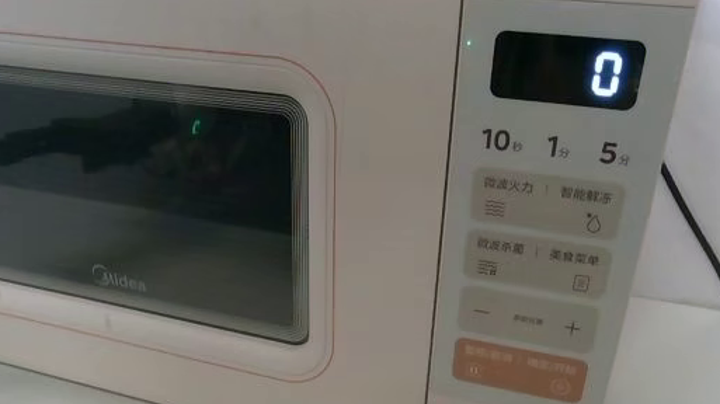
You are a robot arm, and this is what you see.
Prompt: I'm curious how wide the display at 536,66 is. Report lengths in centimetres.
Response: roughly 2.3 centimetres

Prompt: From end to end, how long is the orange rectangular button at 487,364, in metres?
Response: roughly 0.058 metres

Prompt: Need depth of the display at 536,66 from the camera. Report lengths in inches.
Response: roughly 7.9 inches

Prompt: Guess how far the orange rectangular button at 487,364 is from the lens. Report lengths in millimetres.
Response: roughly 252 millimetres

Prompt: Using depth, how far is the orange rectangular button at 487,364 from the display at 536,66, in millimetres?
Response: roughly 130 millimetres

